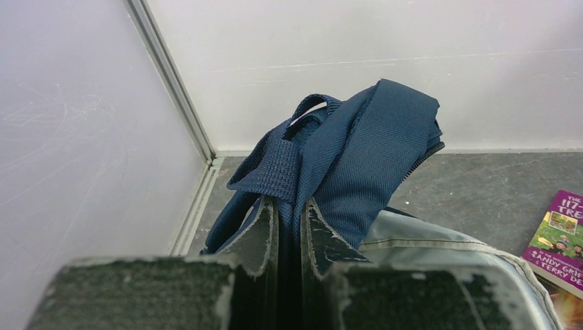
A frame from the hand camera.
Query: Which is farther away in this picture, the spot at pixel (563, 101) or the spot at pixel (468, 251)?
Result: the spot at pixel (563, 101)
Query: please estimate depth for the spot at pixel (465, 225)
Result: 0.586 meters
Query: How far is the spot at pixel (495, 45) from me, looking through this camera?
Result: 0.559 meters
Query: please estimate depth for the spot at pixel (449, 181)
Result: 0.663 meters
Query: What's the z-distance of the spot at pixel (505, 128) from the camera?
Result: 0.681 meters
